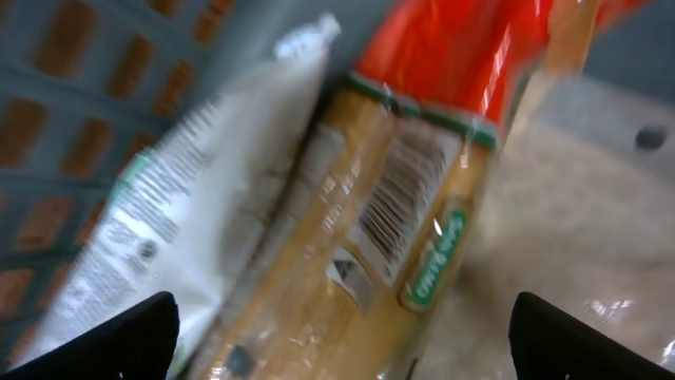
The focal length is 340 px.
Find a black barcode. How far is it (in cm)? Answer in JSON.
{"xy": [404, 193], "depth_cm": 10.6}
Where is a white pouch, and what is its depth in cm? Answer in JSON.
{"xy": [181, 227], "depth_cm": 12.3}
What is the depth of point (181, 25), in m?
0.13
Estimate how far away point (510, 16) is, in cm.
9.4
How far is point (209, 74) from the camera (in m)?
0.15
